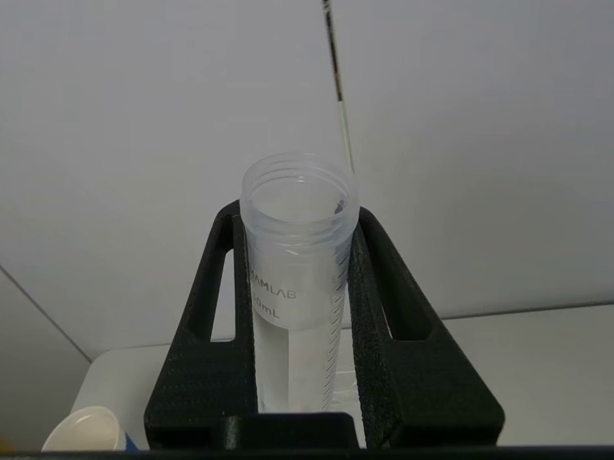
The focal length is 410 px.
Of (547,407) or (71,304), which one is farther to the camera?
(71,304)

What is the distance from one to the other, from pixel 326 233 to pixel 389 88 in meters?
0.242

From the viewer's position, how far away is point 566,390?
0.435 metres

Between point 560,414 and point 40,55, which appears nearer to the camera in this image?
point 40,55

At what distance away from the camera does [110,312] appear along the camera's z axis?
511 millimetres

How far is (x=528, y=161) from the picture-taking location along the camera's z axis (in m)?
0.370

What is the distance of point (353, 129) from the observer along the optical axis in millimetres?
343

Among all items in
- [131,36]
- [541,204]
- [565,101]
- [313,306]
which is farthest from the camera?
[541,204]

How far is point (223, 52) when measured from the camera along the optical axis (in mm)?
296

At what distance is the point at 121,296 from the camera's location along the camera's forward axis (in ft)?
1.605

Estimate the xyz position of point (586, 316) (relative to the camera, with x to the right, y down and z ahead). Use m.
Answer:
(0.304, 0.095, 0.484)

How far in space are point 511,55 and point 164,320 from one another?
461 millimetres

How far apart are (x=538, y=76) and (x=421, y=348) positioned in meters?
0.310

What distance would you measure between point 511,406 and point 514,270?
0.450 feet

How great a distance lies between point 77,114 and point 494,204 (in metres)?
0.381

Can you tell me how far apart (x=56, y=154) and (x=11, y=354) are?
0.427 metres

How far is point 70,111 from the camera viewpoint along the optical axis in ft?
1.064

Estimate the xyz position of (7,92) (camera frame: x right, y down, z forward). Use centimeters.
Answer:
(-24.6, -11.3, 31.2)

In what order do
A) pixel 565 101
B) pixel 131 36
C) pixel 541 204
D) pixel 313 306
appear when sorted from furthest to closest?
pixel 541 204 → pixel 565 101 → pixel 131 36 → pixel 313 306

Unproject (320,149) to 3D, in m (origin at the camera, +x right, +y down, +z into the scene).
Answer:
(0.010, -0.069, 0.355)

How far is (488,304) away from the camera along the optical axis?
503 mm

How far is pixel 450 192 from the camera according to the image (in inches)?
15.39
